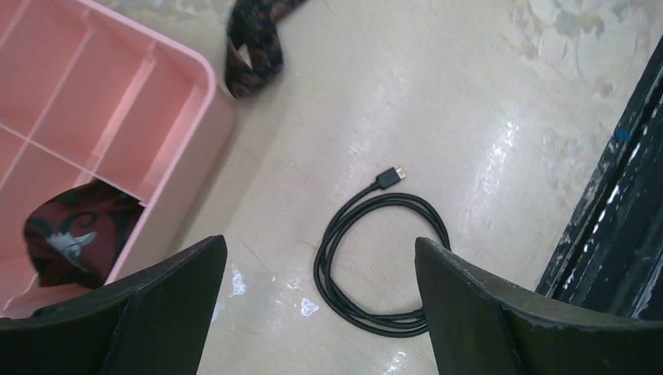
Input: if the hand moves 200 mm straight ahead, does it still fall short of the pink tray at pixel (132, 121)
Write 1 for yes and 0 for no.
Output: 0
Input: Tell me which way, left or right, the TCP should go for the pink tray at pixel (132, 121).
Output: left
